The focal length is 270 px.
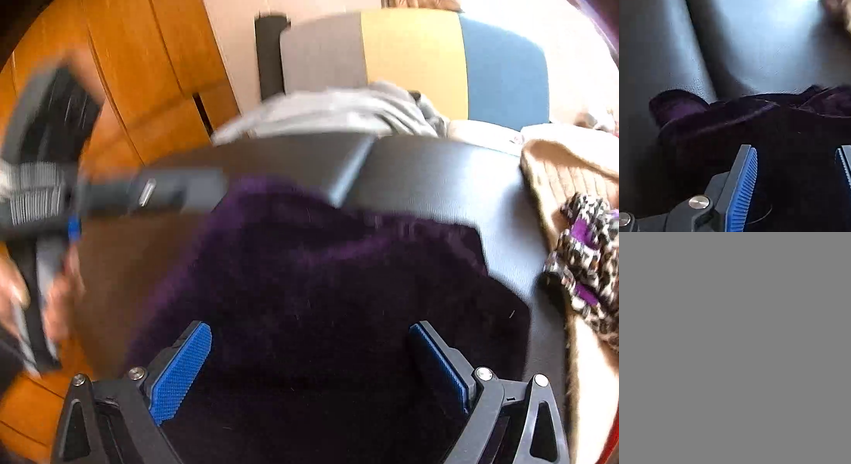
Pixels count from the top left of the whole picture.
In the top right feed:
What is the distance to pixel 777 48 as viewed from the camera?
32.4 centimetres

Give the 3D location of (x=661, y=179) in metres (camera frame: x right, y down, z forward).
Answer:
(-0.057, 0.049, 0.194)

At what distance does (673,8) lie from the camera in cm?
30.8

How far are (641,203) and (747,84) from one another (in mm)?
158

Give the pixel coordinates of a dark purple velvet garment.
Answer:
[784, 121]

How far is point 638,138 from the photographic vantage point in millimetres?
207

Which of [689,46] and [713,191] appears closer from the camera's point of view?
[713,191]

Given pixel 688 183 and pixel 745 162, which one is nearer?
pixel 745 162

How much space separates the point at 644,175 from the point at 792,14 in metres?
0.321

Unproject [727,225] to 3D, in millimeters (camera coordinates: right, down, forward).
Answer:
(-4, 35, 81)

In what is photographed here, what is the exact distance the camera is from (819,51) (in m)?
0.347

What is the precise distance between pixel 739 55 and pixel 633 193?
187 mm

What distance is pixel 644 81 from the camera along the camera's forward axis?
0.239 m

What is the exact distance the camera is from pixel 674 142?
17.2 centimetres

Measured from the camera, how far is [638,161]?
19.7 centimetres

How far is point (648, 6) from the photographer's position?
297 millimetres

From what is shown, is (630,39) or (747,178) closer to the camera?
(747,178)

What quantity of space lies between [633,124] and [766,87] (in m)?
0.142
